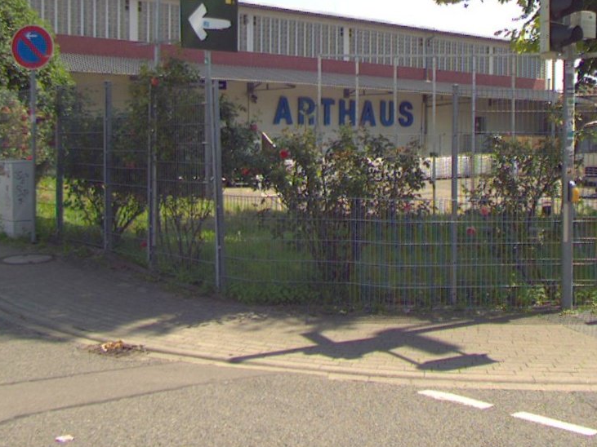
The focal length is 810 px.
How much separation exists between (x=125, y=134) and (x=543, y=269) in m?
5.20

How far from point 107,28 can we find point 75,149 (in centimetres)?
2465

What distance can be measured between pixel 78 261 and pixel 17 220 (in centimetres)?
225

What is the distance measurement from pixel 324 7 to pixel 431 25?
322 inches

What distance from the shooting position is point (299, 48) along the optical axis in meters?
41.0

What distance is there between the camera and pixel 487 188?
8.42 metres

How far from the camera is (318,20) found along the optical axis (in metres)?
41.7

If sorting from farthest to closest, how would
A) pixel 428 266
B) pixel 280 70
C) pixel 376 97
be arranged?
pixel 376 97, pixel 280 70, pixel 428 266

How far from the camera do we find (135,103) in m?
9.24

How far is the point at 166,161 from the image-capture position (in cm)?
919

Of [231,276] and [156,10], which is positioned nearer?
[231,276]

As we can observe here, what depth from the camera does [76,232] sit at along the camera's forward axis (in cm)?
1169

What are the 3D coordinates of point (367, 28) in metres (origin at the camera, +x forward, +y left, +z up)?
(44.14, -3.80, 10.38)

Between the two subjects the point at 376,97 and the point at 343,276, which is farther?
the point at 376,97

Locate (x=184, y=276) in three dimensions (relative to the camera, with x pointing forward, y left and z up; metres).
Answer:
(8.84, 1.24, -0.55)

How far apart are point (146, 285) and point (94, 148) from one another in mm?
2659

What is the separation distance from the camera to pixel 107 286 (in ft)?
28.0

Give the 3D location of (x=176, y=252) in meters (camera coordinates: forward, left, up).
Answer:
(9.72, 1.46, -0.33)

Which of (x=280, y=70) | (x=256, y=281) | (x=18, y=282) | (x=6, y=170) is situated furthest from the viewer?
(x=280, y=70)

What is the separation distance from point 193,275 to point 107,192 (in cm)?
199

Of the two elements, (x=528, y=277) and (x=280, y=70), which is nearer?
(x=528, y=277)

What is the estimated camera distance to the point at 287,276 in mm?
8087

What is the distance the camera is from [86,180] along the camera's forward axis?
10.9 m
